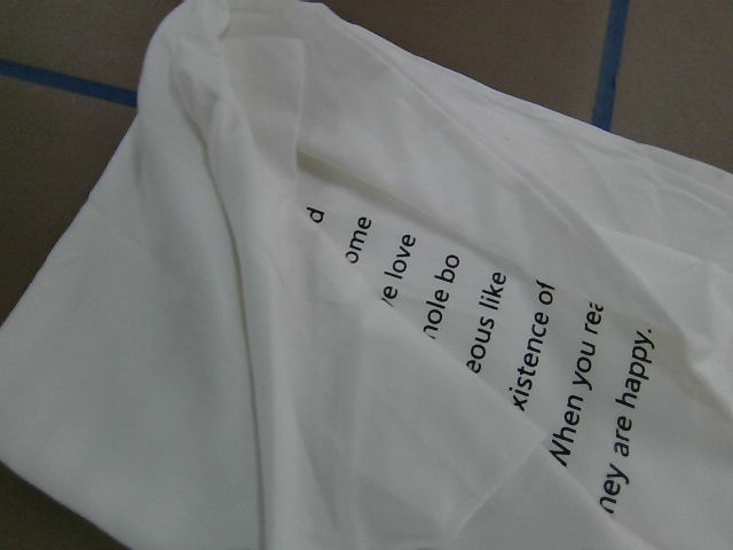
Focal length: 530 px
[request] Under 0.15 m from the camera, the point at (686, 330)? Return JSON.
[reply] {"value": false}
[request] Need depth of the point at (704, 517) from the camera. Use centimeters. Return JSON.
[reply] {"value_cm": 22.0}
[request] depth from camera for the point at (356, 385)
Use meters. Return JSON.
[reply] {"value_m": 0.226}
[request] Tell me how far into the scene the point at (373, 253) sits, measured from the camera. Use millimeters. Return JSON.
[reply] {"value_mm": 251}
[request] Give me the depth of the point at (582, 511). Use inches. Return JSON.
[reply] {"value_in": 8.6}
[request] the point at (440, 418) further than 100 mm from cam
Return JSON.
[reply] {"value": true}
